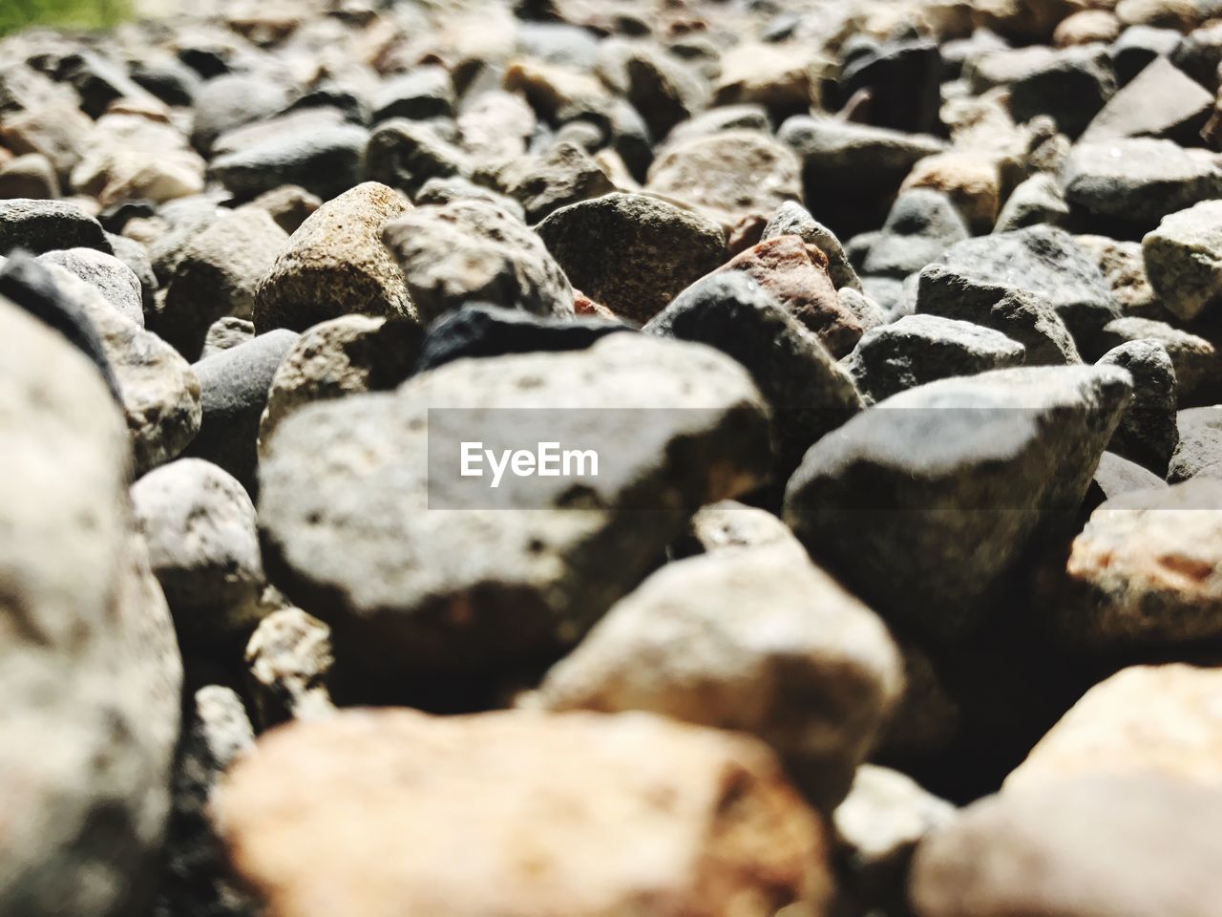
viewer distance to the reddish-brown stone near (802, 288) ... 20.0cm
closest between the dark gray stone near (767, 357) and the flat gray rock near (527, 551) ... The flat gray rock
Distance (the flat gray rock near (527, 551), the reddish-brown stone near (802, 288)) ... 7.8cm
